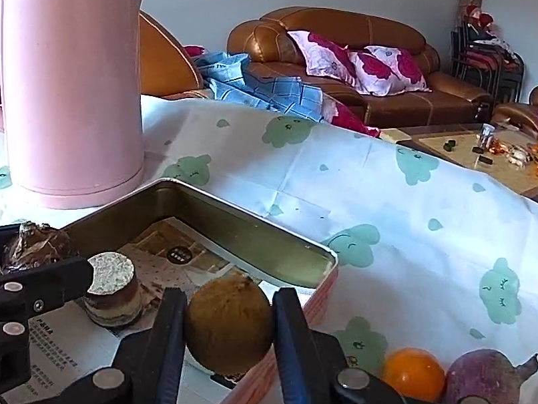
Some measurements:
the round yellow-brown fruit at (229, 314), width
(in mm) 26 millimeters
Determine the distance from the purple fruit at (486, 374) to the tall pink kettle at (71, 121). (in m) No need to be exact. 0.34 meters
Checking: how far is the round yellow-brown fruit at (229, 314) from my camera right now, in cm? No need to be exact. 10 centimeters
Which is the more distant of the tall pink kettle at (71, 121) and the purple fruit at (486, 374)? the tall pink kettle
